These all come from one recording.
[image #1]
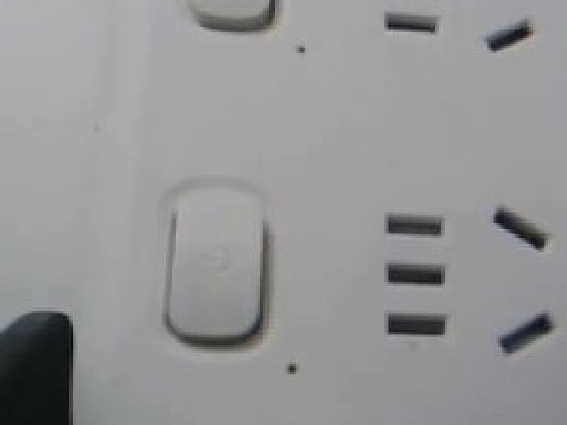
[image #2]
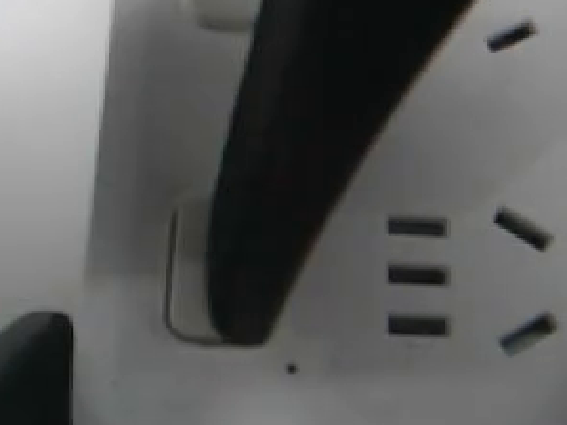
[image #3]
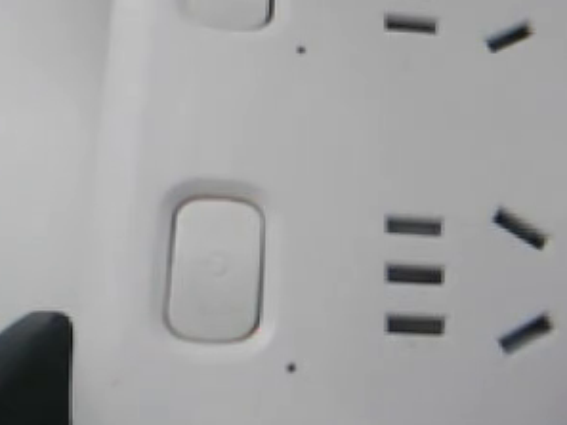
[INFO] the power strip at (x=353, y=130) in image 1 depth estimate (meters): 0.124
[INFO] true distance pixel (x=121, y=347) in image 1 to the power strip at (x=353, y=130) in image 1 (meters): 0.040
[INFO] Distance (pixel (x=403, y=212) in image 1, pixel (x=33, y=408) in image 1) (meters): 0.050
